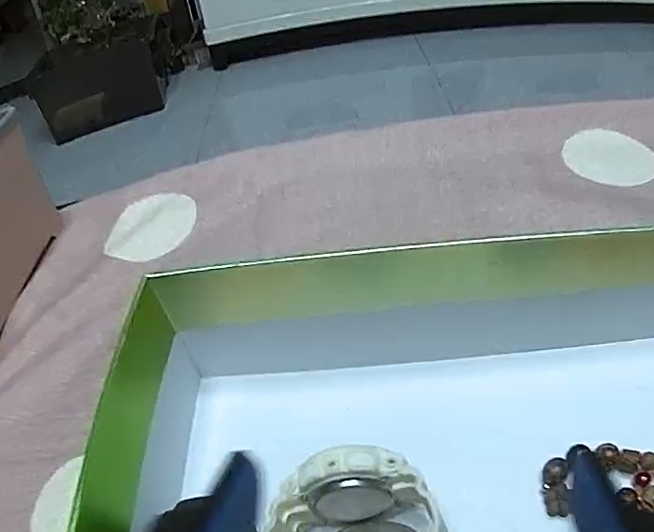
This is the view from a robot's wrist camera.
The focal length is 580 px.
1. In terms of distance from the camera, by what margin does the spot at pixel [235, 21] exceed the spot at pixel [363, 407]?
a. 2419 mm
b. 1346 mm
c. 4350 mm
b.
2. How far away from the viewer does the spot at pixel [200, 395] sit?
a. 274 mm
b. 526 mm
a.
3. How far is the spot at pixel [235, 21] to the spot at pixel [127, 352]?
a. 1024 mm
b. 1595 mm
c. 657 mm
b.
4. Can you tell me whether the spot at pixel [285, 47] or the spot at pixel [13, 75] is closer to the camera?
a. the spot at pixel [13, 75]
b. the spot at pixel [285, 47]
b.
